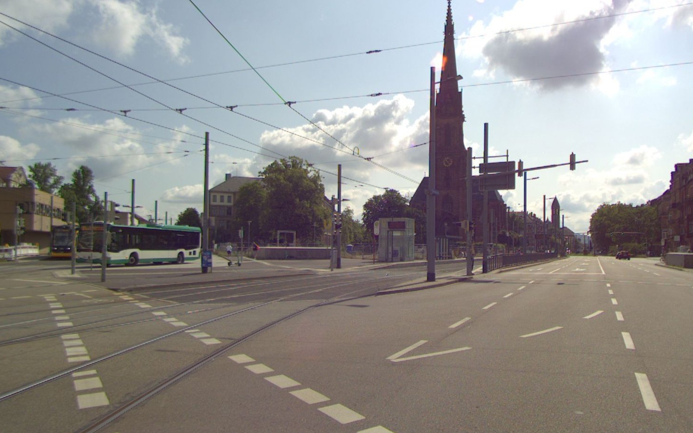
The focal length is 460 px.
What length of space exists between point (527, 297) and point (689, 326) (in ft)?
15.7

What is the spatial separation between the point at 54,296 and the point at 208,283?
18.5 feet

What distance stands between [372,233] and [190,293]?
25.1 metres

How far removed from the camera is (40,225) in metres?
58.9

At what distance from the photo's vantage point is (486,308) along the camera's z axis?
1108cm

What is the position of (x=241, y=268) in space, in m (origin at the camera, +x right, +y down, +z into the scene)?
(-6.01, 2.89, 26.90)

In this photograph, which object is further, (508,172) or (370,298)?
(508,172)

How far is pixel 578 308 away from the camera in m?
10.7

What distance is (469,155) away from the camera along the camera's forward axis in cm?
2629

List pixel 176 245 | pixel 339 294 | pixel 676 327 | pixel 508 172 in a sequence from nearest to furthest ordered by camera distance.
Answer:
pixel 676 327, pixel 339 294, pixel 508 172, pixel 176 245

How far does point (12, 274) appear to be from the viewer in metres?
22.1

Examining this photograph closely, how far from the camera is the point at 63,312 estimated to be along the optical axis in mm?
11049

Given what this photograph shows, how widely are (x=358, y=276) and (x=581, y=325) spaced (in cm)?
1497

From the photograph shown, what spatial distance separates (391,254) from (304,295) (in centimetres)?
3166

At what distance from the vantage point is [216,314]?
1066 centimetres

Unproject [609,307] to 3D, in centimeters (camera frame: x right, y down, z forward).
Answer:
(654, 215, 1114)

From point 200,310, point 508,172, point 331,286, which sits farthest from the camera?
point 508,172

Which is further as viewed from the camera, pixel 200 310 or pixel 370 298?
pixel 370 298

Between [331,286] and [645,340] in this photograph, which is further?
[331,286]

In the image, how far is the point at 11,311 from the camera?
10.8 m

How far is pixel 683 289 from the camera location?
15.5 metres

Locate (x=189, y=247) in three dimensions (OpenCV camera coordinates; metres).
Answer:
(-13.87, 2.66, 41.96)

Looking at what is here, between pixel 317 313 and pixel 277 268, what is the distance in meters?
16.3
